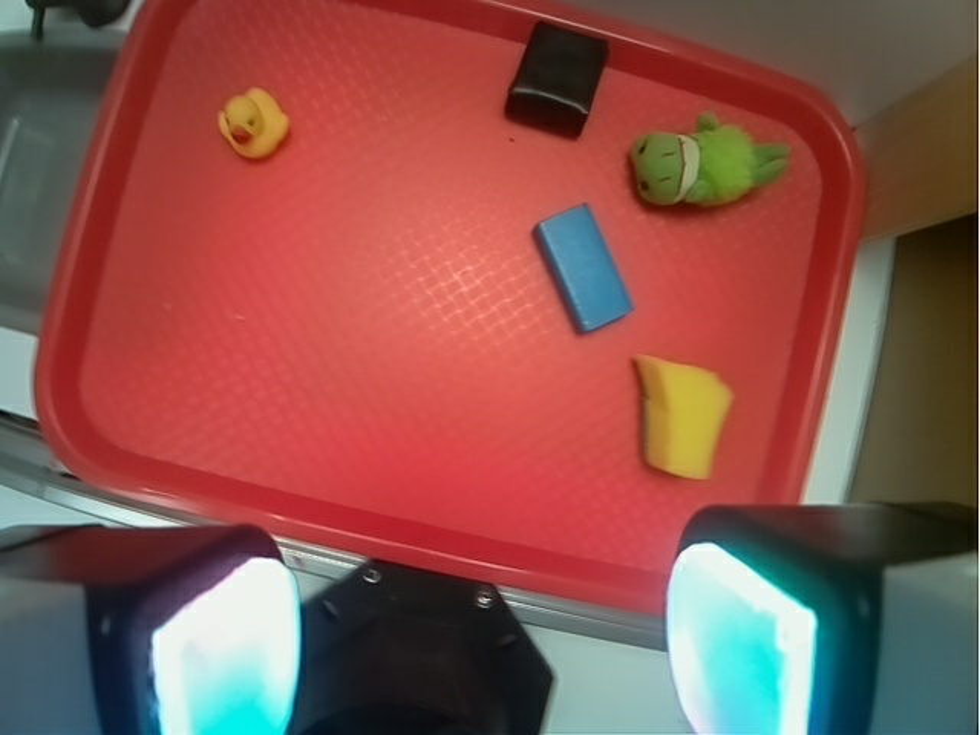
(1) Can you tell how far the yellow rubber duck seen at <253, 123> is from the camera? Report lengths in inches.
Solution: ~10 in.
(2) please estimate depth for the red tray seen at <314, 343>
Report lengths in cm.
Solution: ~27 cm.
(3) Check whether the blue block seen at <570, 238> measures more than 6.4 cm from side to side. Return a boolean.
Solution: False
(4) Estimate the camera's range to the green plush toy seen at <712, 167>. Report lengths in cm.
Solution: ~24 cm.
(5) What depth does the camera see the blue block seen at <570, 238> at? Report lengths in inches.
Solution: ~10 in.
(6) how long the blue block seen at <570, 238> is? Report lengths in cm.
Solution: ~6 cm.
